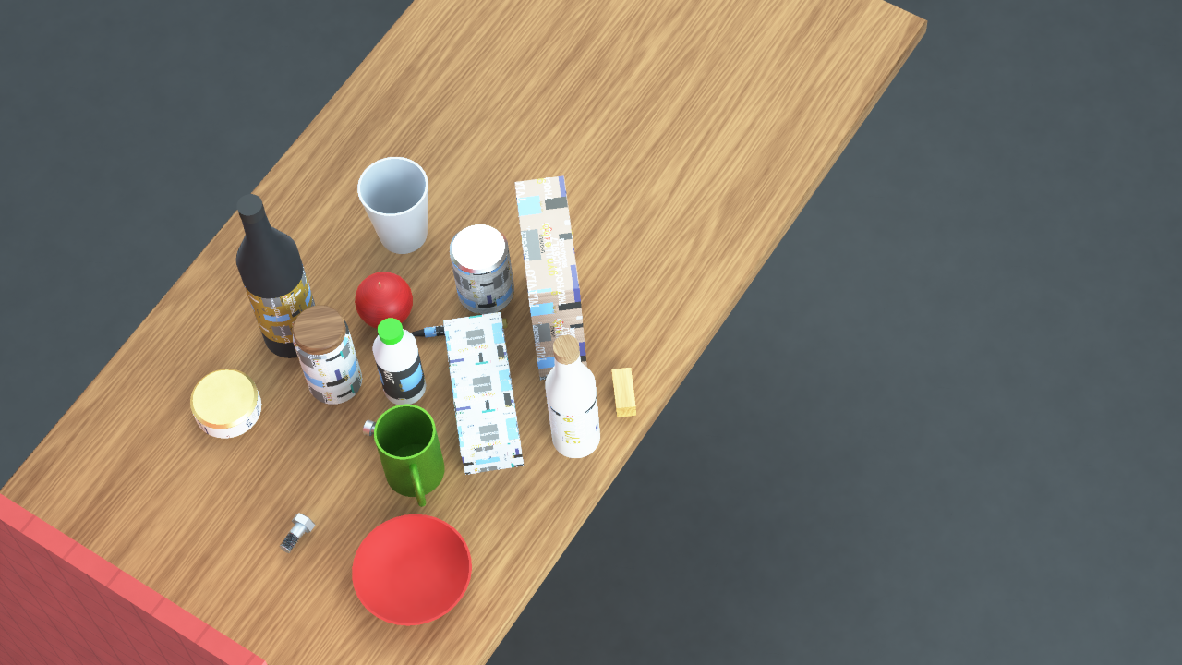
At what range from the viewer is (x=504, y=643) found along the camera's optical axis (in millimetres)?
3426

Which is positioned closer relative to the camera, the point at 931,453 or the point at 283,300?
the point at 283,300

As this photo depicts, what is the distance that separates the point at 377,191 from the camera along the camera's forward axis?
271.7cm

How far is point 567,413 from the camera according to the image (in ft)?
8.14

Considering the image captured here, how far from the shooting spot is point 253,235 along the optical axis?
2462 millimetres

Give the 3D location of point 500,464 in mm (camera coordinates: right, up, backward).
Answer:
(-112, -162, -2571)

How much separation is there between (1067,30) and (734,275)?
5.108ft

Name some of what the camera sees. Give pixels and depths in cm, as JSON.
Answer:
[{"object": "block", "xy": [623, 392], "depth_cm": 260.2}, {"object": "jar", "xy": [327, 355], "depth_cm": 253.1}]

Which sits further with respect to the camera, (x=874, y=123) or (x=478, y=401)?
(x=874, y=123)

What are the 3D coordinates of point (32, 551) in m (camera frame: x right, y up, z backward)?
(-0.523, -0.206, -1.959)

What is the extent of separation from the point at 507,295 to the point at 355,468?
29.8cm

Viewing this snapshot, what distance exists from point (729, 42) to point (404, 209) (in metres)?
0.52

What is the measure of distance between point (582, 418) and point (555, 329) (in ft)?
0.39

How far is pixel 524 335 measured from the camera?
2677 mm

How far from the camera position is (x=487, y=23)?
2.93 metres

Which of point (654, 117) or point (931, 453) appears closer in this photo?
point (654, 117)

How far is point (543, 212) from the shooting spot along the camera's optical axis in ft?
8.25

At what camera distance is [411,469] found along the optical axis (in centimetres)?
248.8
